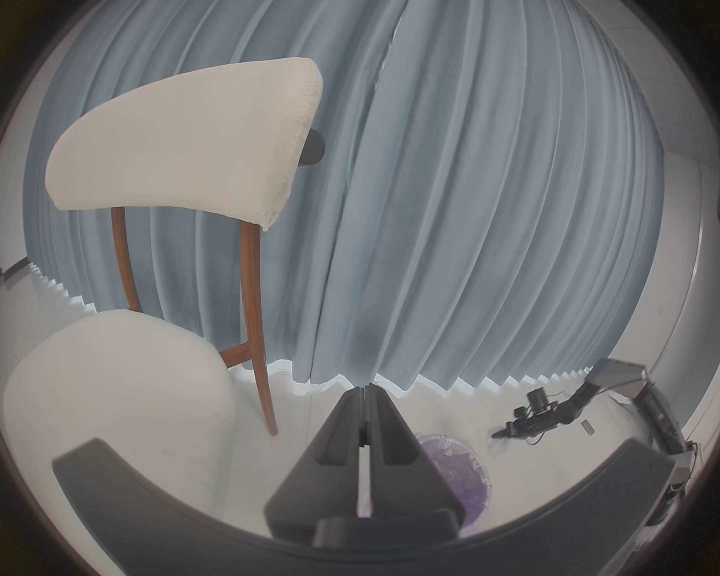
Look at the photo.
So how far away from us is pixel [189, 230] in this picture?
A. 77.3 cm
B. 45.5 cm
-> B
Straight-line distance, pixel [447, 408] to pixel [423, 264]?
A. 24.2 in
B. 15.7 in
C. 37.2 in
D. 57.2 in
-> A
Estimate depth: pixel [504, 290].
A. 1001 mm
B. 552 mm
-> B
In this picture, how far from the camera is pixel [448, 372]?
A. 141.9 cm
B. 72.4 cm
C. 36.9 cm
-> B
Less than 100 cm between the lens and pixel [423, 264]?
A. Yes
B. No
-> A
